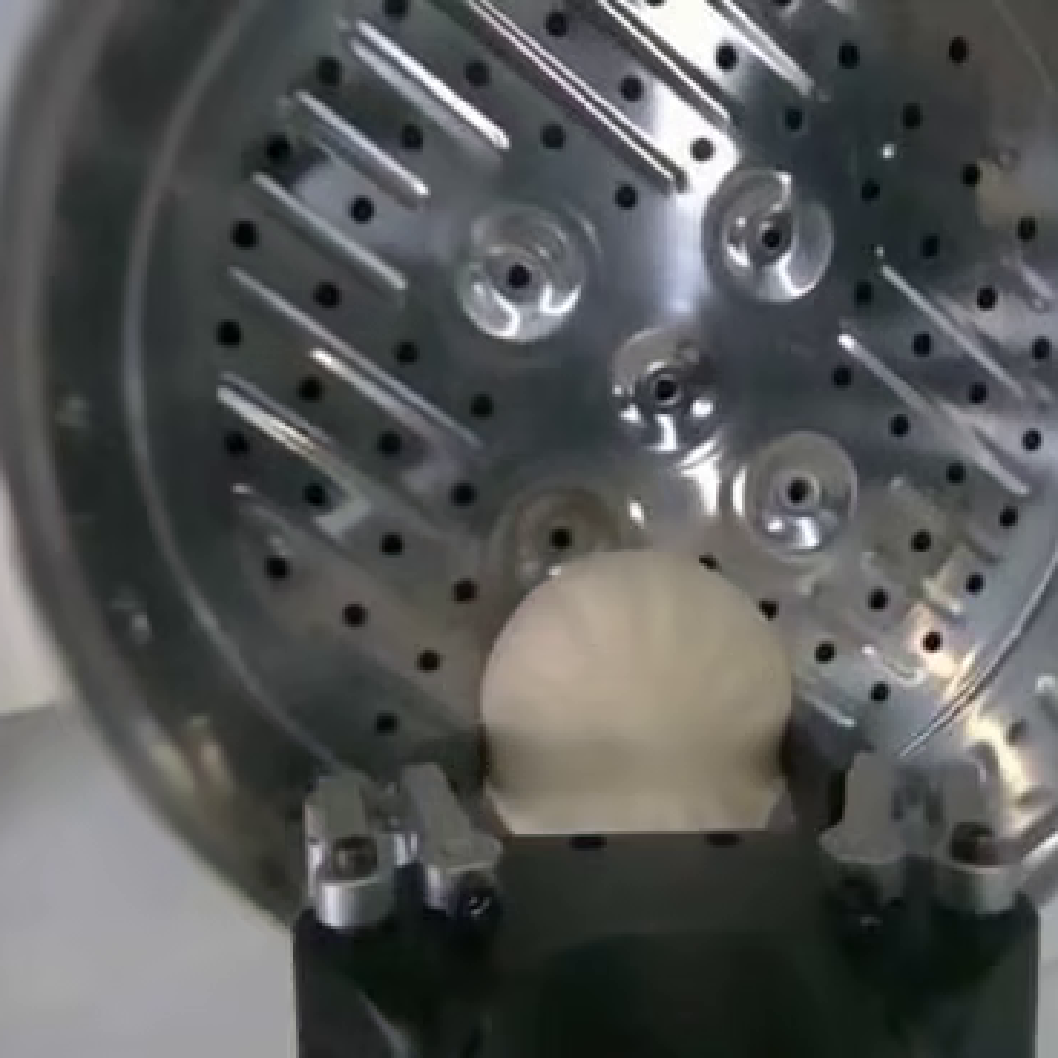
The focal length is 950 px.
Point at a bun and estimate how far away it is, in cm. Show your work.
Location: (633, 694)
Endpoints: (481, 691), (792, 691)
Apparent size = 792 - 481 = 311 px
Real size ~ 7.7 cm
Depth = focal length * real size / apparent size = 950 * 7.7 / 311 = 23.5 cm
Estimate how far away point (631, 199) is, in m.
0.257
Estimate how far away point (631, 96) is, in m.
0.251
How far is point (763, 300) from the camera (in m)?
0.268
